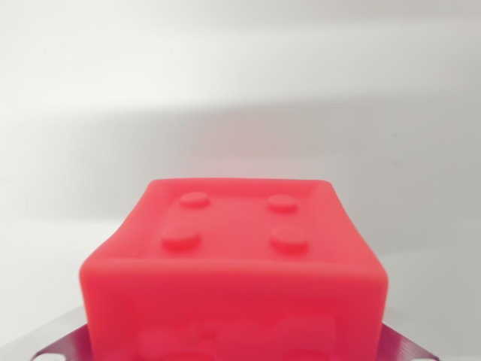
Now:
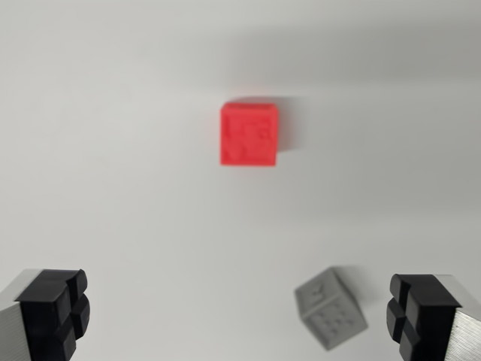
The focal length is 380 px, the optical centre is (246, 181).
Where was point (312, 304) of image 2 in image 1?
out of view
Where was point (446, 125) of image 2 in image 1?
out of view
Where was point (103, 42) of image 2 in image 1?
out of view
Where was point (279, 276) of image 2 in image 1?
out of view
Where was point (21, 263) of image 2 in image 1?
out of view
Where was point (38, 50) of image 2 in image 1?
out of view
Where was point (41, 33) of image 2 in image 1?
out of view
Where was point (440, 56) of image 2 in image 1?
out of view
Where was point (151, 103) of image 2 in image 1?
out of view
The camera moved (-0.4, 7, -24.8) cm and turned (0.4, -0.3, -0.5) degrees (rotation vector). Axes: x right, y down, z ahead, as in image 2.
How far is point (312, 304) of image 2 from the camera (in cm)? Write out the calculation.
In image 1: out of view, so can't triangulate
Depth by eye ≈ 41.5 cm
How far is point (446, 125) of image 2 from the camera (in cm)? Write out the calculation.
In image 1: out of view, so can't triangulate
Depth by eye ≈ 40.0 cm
